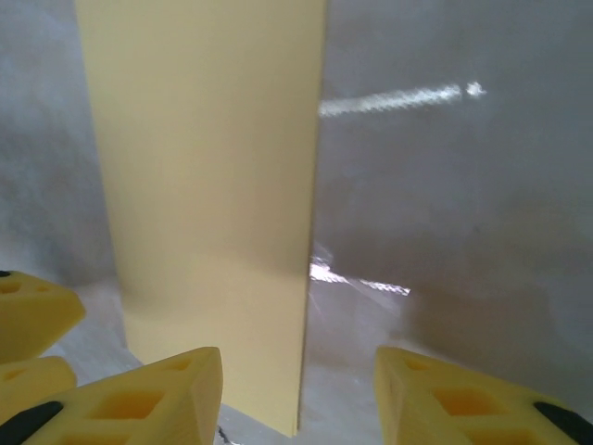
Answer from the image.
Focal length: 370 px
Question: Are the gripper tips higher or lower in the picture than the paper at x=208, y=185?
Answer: In the picture, the gripper tips appear lower than the paper at x=208, y=185.

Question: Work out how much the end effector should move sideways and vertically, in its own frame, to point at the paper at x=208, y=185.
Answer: It's 1.2 inches left and 1.3 inches up in the gripper's frame.

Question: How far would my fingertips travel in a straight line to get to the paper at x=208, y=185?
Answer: I'd put it at 2.5 inches.

